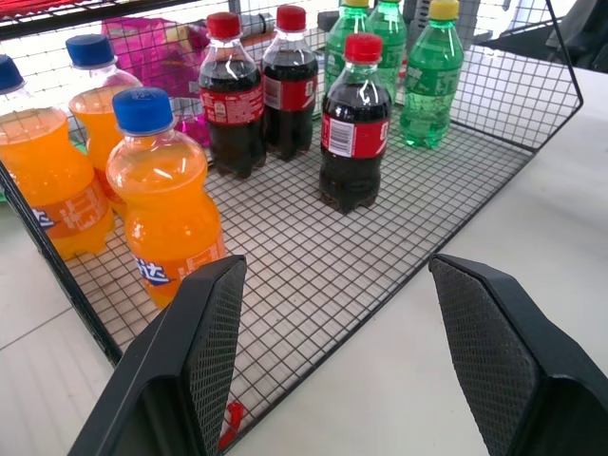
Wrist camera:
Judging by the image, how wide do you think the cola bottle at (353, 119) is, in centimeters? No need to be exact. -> 6 cm wide.
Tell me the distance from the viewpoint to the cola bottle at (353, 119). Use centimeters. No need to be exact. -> About 31 cm from the camera.
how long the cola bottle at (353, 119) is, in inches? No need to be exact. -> close to 6 in
